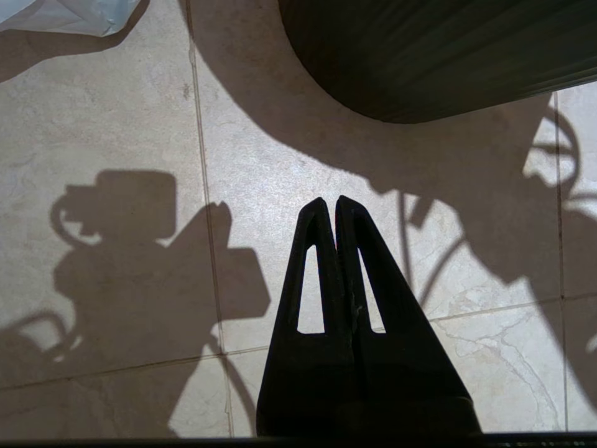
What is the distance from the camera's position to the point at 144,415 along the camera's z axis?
0.975 feet

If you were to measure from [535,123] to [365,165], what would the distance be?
0.535 feet

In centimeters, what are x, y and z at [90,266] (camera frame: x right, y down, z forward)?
(-14.7, 3.0, 28.5)

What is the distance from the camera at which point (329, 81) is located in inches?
11.70

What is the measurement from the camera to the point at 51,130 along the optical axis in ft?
0.906

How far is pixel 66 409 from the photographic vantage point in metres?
0.285

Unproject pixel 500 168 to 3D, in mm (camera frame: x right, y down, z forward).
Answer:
(172, -48, 353)

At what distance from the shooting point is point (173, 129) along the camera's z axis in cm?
29.3

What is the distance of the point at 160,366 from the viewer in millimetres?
298

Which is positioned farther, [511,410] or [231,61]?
[511,410]

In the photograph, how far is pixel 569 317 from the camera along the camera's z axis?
37.7cm

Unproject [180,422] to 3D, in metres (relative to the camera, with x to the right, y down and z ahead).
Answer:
(-0.089, 0.148, 0.303)

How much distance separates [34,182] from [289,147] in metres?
0.179

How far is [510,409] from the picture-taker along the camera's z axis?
14.46 inches

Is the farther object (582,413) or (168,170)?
(582,413)

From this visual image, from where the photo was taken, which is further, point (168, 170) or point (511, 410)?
point (511, 410)

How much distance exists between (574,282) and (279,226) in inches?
11.04

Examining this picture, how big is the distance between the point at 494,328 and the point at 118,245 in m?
0.317

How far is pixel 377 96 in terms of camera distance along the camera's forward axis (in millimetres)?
282

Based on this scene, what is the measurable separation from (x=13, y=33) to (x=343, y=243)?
28.7 cm
